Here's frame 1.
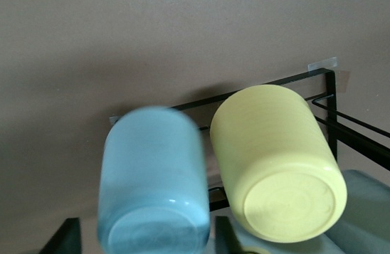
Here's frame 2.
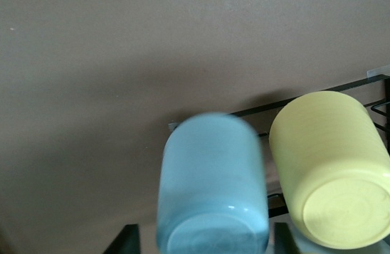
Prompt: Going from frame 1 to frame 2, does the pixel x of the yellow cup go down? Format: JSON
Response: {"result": "no"}

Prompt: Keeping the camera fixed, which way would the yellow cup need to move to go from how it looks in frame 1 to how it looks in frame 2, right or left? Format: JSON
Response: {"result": "right"}

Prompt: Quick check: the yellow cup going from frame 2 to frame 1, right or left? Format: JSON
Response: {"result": "left"}

